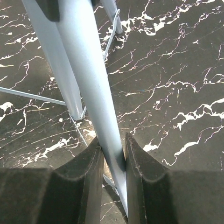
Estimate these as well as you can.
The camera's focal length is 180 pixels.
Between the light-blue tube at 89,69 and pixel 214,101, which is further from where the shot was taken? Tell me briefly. Looks like pixel 214,101.
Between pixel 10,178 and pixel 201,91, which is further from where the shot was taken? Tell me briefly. Looks like pixel 201,91.
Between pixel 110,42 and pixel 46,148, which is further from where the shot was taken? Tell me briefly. Looks like pixel 110,42.
